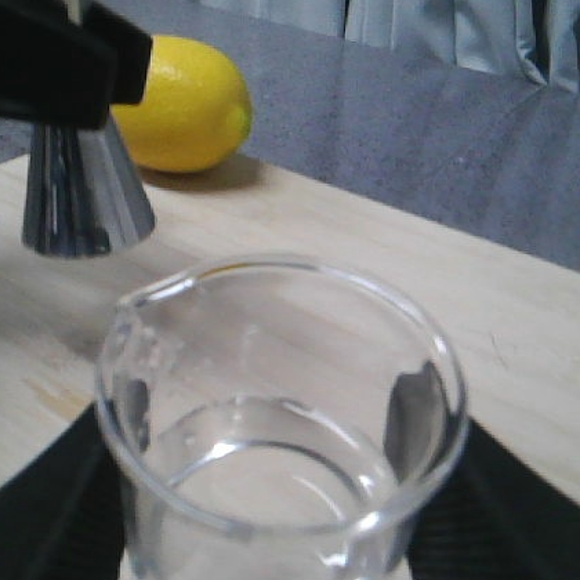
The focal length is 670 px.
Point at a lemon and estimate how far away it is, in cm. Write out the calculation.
Pixel: (192, 119)
Opposite edges: (152, 167), (221, 52)
Apparent size = √((221 - 152)² + (167 - 52)²) = 134 px
Real size ≈ 6.3 cm
Distance = focal length · real size / apparent size = 670 · 6.3 / 134 = 31.5 cm
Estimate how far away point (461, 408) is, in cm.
9.2
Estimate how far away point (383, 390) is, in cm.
10.8
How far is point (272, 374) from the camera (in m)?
0.116
